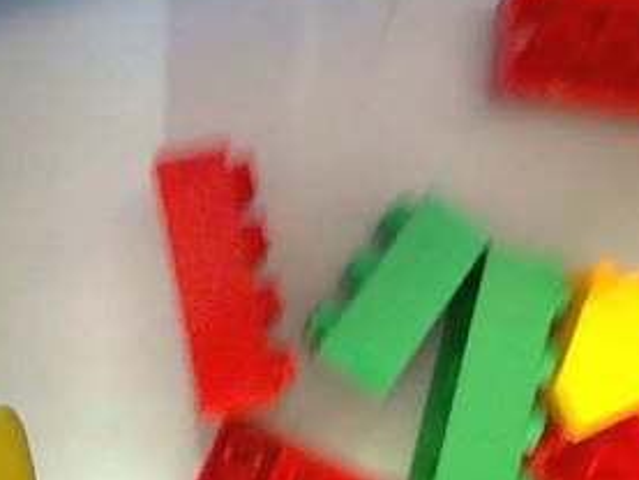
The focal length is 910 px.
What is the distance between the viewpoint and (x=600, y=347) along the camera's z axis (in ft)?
0.738

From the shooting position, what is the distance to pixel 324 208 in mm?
255

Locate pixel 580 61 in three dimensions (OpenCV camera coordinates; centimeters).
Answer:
(7.2, -4.9, 24.5)

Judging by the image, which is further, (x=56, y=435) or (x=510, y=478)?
(x=56, y=435)

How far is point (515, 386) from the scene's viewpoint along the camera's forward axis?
22.2cm

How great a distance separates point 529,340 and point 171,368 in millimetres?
93

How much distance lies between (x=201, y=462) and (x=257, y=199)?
0.230 feet

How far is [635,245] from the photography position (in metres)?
0.261

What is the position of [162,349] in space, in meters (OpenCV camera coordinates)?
(-0.041, 0.028, 0.248)

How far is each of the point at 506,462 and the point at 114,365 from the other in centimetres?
10.3

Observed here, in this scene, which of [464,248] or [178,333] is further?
[178,333]

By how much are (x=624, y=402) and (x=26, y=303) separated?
154mm

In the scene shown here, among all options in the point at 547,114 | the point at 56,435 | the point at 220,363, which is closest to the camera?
the point at 220,363

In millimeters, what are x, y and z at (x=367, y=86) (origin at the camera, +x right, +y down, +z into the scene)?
(14, -45, 260)

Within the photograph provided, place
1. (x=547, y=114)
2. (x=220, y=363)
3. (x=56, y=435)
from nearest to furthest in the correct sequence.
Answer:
1. (x=220, y=363)
2. (x=56, y=435)
3. (x=547, y=114)

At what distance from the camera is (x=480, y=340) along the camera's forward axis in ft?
0.732

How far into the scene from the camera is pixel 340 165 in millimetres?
257

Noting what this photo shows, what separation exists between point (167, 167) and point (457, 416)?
0.299ft

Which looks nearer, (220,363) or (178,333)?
(220,363)

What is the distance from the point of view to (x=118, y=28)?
0.256 metres

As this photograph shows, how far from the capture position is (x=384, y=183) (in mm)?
258

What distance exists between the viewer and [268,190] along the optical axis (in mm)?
255

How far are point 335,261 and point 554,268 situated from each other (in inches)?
2.37
